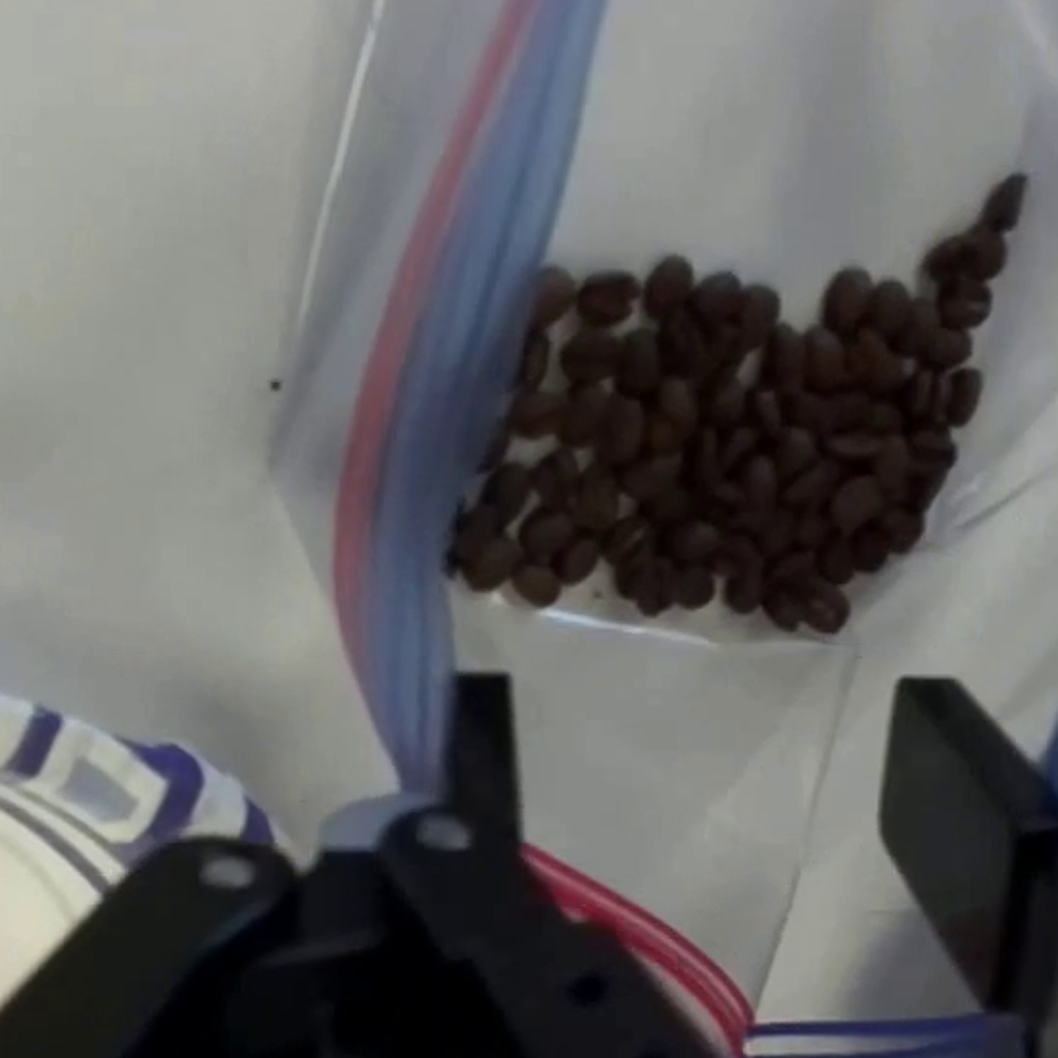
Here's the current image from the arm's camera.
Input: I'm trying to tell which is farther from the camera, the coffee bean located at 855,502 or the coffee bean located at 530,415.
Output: coffee bean located at 855,502
